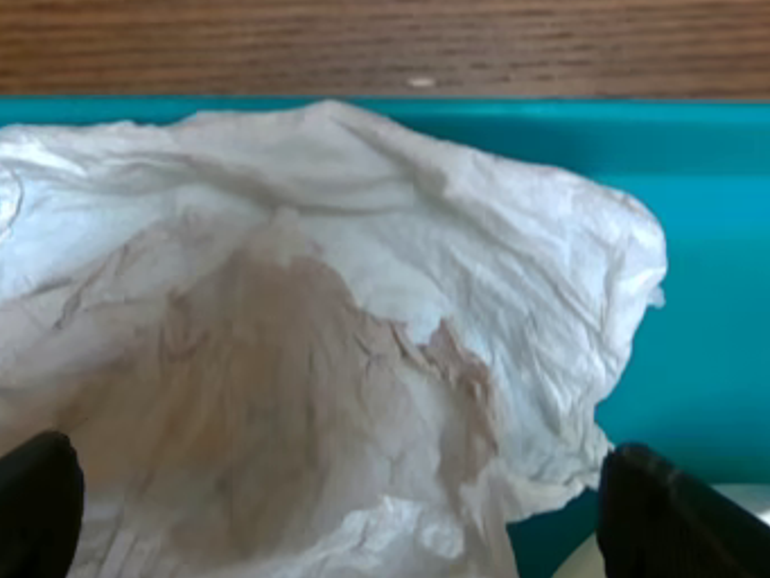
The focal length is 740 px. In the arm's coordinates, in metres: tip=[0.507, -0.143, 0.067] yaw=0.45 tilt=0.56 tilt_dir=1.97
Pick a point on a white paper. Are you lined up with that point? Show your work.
White paper: at (308, 303)
Spot straight below the gripper: (332, 427)
Error right in the picture ≈ -0.004 m
Error up in the picture ≈ 0.022 m
Picture right, in the arm's axes = (cos(yaw), sin(yaw)) = (cos(0.45), sin(0.45)) = (0.900, 0.435)
Picture up, in the arm's axes = (-sin(yaw), cos(yaw)) = (-0.435, 0.900)
Move = error right · picture right + error up · picture up = -0.004 · (0.900, 0.435) + 0.022 · (-0.435, 0.900) = (-0.013, 0.018) m
Target = tip + move = (0.507, -0.143) + (-0.013, 0.018) = (0.494, -0.125) m
Length of the move = √((-0.013)² + 0.018²) = 0.022 m
Lined up (within 0.02 m)? 0.022 ≥ 0.02, so no
